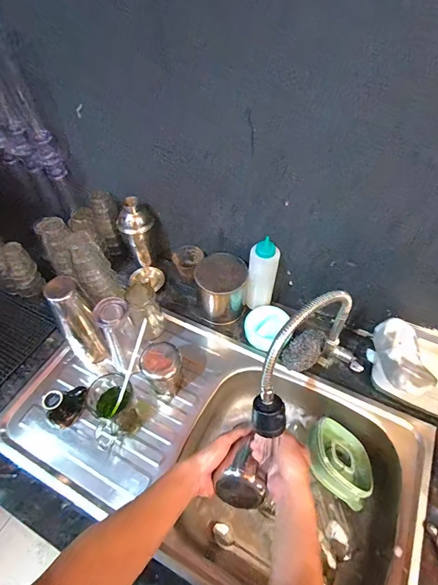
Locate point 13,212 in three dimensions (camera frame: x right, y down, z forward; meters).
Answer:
(-0.595, -0.233, 0.988)

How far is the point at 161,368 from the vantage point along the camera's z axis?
61.4 cm

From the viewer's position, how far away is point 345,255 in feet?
2.093

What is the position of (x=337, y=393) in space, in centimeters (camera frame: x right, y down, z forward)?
(23.9, 20.3, 68.3)

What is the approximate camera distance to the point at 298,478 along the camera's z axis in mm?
476

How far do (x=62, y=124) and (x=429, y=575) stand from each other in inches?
41.24

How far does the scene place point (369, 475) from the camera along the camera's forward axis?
2.152 feet

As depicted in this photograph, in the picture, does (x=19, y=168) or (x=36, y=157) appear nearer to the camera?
(x=36, y=157)

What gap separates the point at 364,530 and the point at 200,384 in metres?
0.394

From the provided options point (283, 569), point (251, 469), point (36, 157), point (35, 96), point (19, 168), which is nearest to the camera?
point (283, 569)

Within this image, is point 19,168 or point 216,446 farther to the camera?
point 19,168

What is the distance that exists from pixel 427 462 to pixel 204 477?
395mm

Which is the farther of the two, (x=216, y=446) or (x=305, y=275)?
(x=305, y=275)

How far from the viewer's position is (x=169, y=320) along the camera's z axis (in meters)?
0.777

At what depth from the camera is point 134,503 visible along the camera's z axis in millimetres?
453

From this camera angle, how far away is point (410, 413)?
25.72 inches

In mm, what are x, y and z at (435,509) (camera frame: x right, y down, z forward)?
(351, 352, 554)

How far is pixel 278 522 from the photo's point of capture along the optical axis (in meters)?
0.455

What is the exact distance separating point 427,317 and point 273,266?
310 millimetres

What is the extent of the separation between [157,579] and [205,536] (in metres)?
0.141

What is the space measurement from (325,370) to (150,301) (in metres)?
0.396

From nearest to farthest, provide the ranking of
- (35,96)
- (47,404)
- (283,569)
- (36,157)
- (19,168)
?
(283,569), (47,404), (35,96), (36,157), (19,168)

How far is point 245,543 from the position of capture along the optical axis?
2.092 ft
